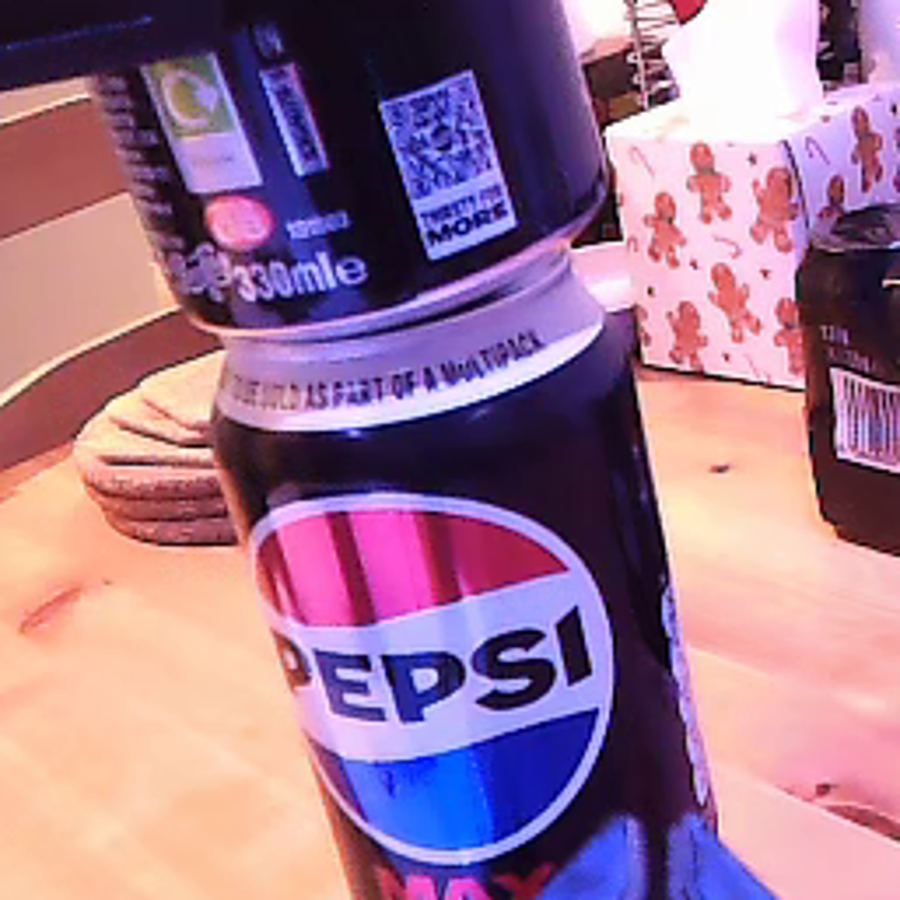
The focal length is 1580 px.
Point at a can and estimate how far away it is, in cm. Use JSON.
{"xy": [439, 481], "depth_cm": 21.6}
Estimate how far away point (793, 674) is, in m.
0.542
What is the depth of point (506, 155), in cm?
20.5
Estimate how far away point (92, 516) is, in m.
0.796
